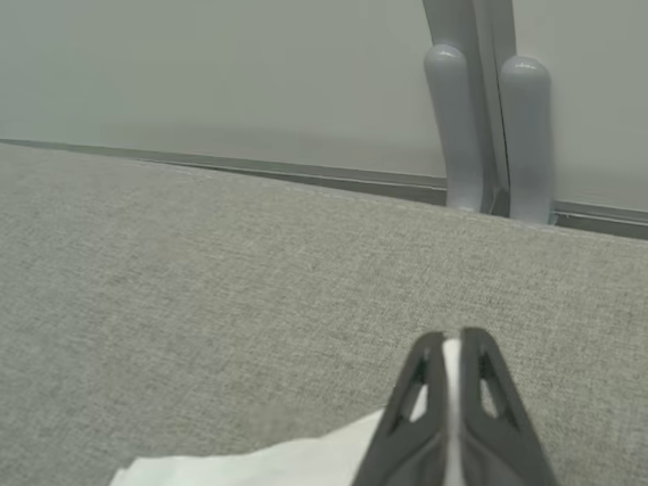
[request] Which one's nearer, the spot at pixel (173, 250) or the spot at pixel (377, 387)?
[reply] The spot at pixel (377, 387)
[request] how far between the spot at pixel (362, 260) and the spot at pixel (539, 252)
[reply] Roughly 7 cm
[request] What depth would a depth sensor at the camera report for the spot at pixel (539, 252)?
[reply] Roughly 19 cm
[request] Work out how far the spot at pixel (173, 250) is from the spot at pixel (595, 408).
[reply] Roughly 17 cm
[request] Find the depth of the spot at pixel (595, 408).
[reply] Roughly 15 cm
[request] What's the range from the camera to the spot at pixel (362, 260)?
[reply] Roughly 21 cm
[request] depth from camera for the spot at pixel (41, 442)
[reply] Roughly 19 cm
